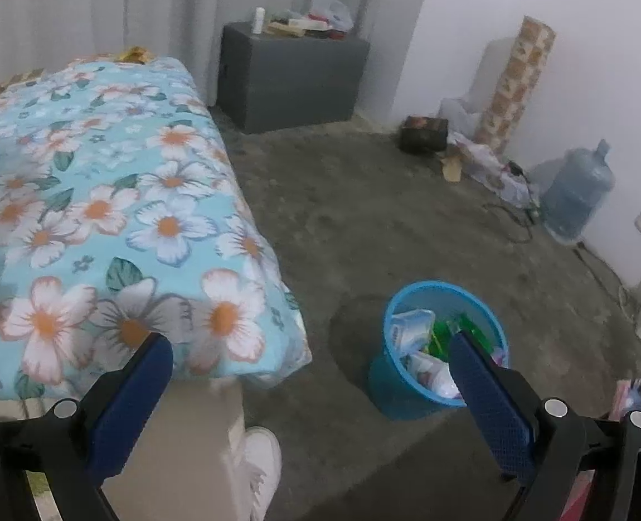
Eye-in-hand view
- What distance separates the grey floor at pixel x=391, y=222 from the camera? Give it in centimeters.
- ~110.0 cm
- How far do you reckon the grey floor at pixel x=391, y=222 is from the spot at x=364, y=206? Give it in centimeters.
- ~10.4 cm
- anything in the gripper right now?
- No, it's empty
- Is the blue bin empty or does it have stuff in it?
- It has trash in it
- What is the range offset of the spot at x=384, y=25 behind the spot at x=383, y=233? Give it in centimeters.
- ~26.4 cm
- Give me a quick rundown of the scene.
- A bedroom with a grey floor and a bed under a light blue floral cover on the left. A blue bin with trash in it sits on the floor, with a grey cabinet at the back and a big clear blue water bottle by the right wall. Two dark gripper fingers with blue pads show at the bottom.
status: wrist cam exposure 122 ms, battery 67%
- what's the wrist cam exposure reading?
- 122 ms
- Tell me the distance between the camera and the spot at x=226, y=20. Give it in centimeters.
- ~116.7 cm
